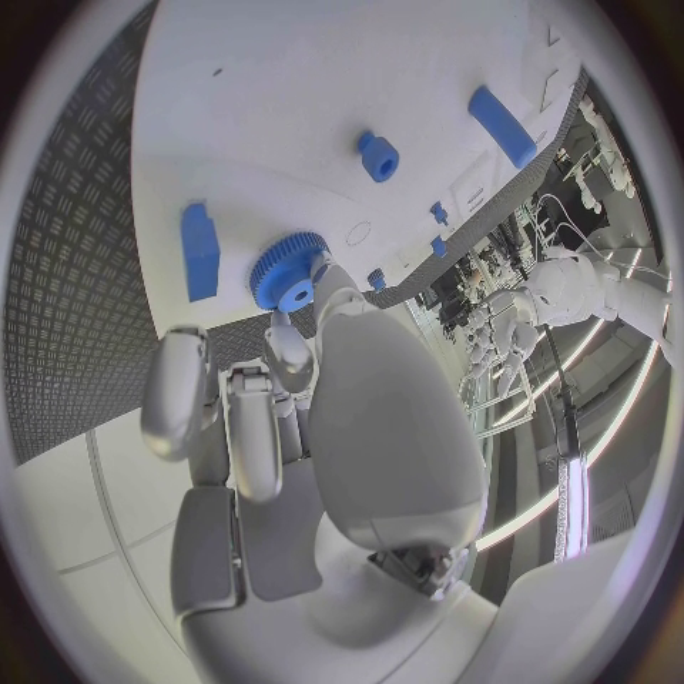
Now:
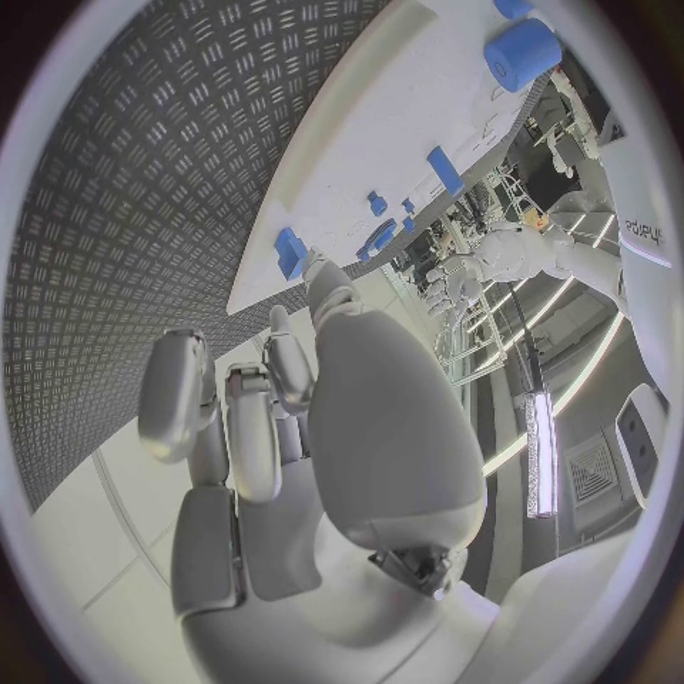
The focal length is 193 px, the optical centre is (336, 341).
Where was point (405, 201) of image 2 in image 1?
[435, 206]
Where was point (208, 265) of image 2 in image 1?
[99, 263]
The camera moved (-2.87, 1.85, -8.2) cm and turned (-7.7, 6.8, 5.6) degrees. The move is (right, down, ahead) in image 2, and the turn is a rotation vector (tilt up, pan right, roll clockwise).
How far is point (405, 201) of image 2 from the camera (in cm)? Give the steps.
In image 1: (435, 206)
Lens distortion: too large to triangulate
Depth by eye ≈ 24.1 cm
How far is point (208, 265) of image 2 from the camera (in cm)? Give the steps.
In image 1: (99, 263)
Lens distortion: too large to triangulate
Depth by eye ≈ 10.9 cm
